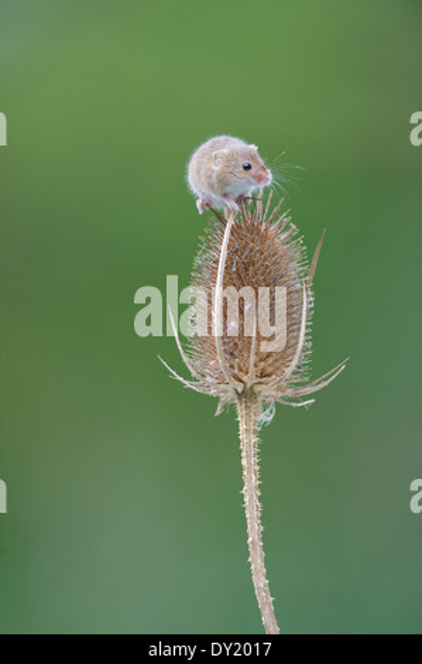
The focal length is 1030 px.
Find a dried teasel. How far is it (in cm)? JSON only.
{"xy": [239, 342], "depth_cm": 52.4}
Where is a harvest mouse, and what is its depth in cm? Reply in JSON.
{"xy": [226, 173], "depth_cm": 54.3}
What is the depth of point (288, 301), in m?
0.533
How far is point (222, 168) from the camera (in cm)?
54.5
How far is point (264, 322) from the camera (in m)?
0.522
